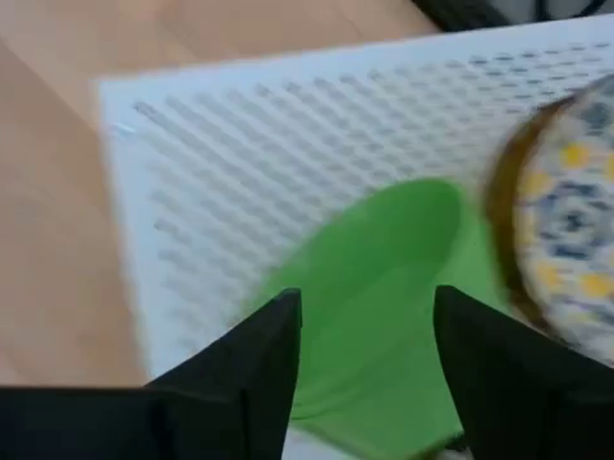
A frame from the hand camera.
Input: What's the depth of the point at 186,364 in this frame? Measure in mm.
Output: 65 mm
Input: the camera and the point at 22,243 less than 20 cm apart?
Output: No
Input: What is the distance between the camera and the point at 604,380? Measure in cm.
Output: 5.8 cm
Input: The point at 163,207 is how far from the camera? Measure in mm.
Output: 220 mm
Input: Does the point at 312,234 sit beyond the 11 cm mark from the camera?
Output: Yes
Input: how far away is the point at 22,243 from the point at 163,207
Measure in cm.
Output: 22.4 cm
